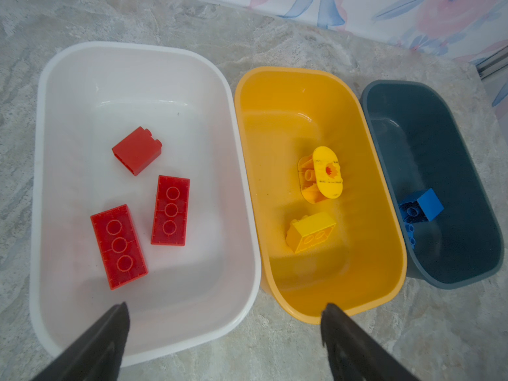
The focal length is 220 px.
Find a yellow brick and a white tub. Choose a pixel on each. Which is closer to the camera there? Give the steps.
Yellow brick: at (310, 232), depth: about 23.6 cm
White tub: at (37, 159), depth: about 16.1 cm
Depths: 16.1 < 23.6
Closer: white tub
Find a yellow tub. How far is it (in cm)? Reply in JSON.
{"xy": [398, 277], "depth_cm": 22.1}
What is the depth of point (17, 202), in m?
0.208
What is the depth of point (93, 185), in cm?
22.6
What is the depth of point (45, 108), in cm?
17.3
